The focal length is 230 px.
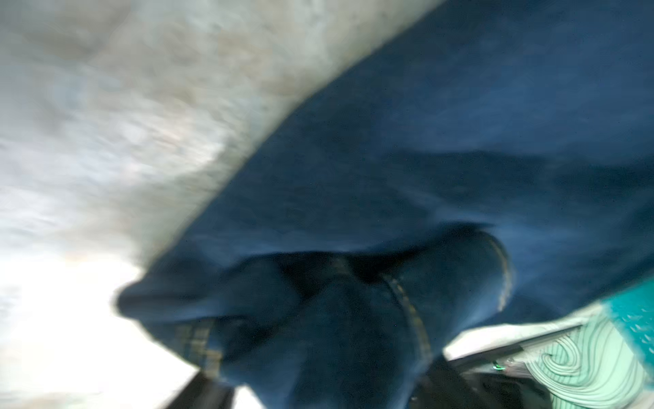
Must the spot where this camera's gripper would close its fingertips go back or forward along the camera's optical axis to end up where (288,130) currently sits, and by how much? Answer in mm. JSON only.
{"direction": "back", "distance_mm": 30}

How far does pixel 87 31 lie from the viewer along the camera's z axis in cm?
4.6

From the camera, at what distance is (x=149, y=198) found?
0.070 metres

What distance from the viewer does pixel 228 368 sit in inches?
2.68

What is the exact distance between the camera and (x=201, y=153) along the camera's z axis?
0.215ft

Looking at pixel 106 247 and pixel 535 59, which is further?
pixel 106 247

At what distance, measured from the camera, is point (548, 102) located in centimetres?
6.0

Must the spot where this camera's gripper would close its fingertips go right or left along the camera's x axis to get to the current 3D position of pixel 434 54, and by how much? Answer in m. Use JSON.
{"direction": "right", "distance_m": 0.027}

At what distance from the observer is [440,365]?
0.072 meters

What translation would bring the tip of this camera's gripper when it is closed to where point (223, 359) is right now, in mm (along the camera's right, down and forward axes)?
(-32, -5, -23)

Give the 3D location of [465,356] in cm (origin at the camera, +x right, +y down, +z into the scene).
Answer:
(22.7, 22.5, 36.4)

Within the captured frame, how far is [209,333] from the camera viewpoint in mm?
73

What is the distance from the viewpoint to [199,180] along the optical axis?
0.070 meters

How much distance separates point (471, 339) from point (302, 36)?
1.290 ft

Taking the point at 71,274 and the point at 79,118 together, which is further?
the point at 71,274

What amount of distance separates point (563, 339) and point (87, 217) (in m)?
0.903

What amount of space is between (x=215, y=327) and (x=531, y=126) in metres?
0.110

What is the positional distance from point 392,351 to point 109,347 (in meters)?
0.133

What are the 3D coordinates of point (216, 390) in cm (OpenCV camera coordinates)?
(-3.2, 5.1, 6.8)

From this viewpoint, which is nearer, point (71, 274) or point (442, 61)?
point (442, 61)

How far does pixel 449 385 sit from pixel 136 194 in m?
0.104

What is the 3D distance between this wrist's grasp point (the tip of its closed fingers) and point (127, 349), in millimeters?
103

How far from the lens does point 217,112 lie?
6.0 centimetres

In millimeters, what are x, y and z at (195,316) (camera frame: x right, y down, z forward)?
(-42, 34, 75)
